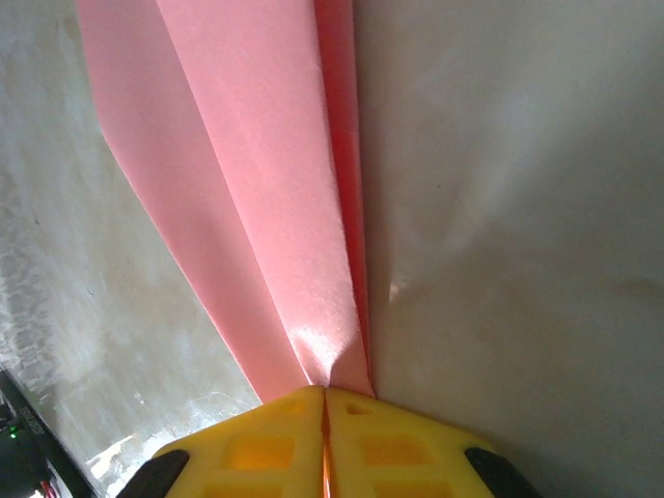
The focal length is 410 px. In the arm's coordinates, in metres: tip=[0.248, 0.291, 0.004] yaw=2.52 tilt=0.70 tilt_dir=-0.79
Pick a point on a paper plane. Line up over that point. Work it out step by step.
Paper plane: pixel (258, 208)
Where the gripper would land: (334, 407)
Error right in the image ≈ -0.018 m
Error up in the image ≈ 0.045 m
Image right, in the arm's axes = (cos(yaw), sin(yaw)) = (cos(2.52), sin(2.52)) = (-0.813, 0.582)
Image up, in the arm's axes = (-sin(yaw), cos(yaw)) = (-0.582, -0.813)
Move = error right × image right + error up × image up = -0.018 × (-0.813, 0.582) + 0.045 × (-0.582, -0.813) = (-0.012, -0.047) m
Goal = tip + move = (0.248, 0.291) + (-0.012, -0.047) = (0.236, 0.244) m
Distance to move = √((-0.012)² + (-0.047)²) = 0.049 m
Lined up already (within 0.02 m)? 0.049 ≥ 0.02, so no
